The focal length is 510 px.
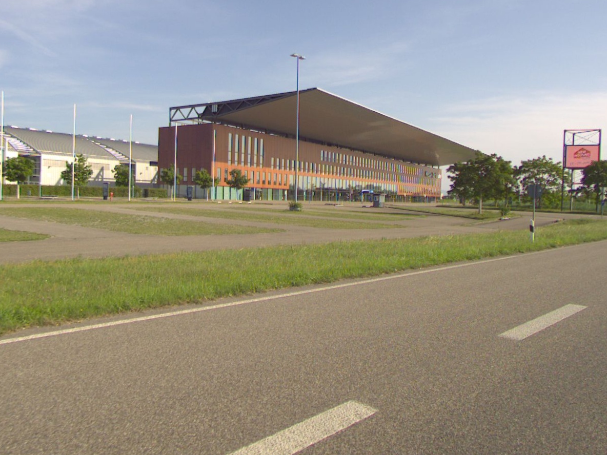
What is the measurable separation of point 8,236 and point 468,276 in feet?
63.1

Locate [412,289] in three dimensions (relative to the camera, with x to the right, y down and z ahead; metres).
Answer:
(1.88, 1.05, 9.44)

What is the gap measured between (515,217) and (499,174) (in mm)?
15253

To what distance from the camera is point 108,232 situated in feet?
83.3

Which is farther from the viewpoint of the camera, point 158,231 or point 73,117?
point 73,117

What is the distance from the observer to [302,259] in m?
12.3

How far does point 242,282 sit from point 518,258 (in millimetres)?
9737

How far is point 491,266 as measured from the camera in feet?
44.1

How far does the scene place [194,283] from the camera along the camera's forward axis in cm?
819

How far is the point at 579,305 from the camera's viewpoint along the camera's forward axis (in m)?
8.42

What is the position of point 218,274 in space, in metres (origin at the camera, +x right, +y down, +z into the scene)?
(-1.57, 0.85, 9.29)

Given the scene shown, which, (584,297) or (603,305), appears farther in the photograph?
(584,297)

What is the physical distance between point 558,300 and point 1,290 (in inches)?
339

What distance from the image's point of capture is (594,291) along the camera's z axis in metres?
9.83

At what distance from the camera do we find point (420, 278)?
35.4ft

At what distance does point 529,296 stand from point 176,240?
59.0ft

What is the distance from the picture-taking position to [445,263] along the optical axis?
13.8m

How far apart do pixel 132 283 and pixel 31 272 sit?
272 cm

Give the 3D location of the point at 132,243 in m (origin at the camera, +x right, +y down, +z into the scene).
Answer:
(-7.64, 0.69, 21.88)

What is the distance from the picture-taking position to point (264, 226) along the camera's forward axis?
36.1m

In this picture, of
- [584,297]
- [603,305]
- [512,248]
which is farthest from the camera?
[512,248]

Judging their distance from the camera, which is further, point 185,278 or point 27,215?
point 27,215

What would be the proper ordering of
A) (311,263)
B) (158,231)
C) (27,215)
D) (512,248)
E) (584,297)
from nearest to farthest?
(584,297)
(311,263)
(512,248)
(158,231)
(27,215)
